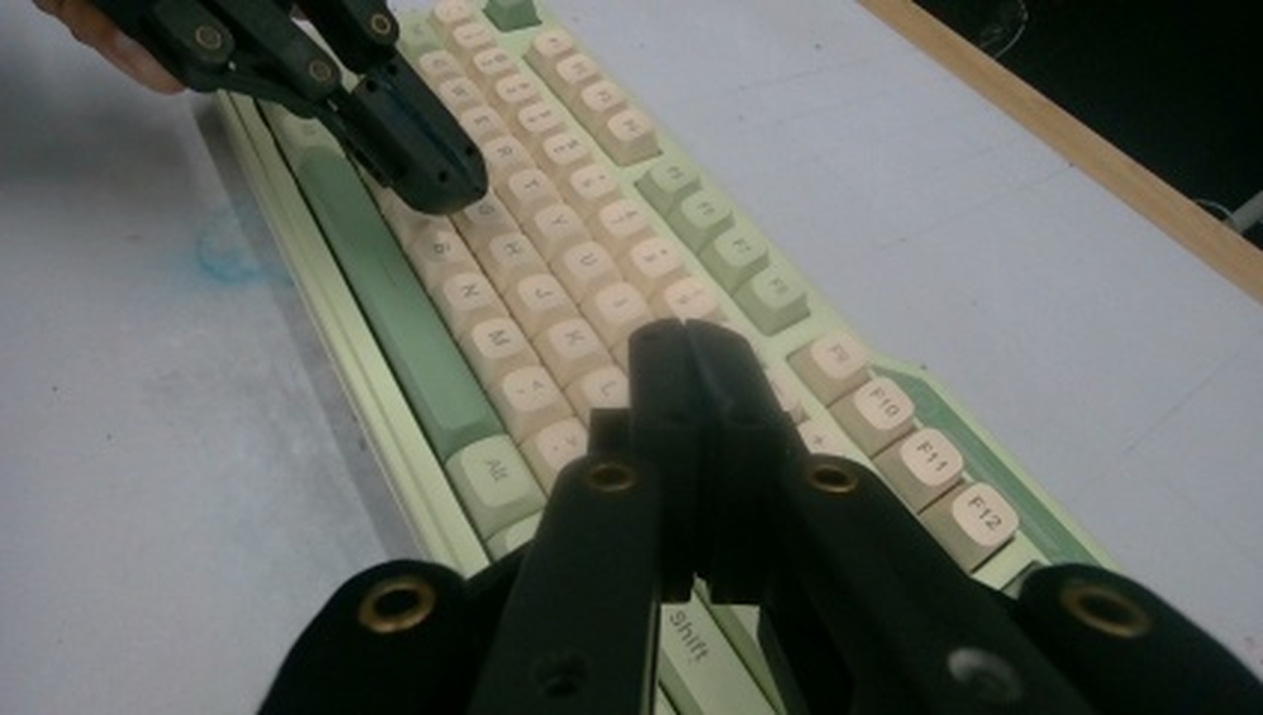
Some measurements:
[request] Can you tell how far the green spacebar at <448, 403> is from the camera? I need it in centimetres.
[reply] 16.8
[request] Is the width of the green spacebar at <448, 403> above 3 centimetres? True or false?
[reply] False.
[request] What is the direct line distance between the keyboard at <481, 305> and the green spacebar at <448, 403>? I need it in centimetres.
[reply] 3.3
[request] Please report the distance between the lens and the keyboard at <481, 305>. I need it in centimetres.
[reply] 18.6
